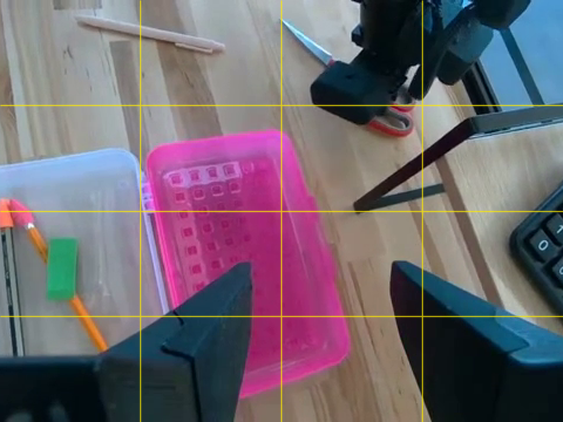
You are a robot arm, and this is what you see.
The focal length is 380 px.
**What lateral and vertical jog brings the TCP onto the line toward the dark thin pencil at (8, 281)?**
For a straight-on approach to the dark thin pencil at (8, 281), shift the end effector 23.3cm to the left and 9.9cm down.

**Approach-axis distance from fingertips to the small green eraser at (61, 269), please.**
Along the gripper's pointing direction, the small green eraser at (61, 269) lies ahead of the fingertips by 16.5cm.

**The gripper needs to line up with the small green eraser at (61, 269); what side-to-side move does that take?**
In the left-right direction, the small green eraser at (61, 269) is displaced from the claw by 19.0cm to the left.

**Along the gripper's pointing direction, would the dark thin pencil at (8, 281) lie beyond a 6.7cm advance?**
yes

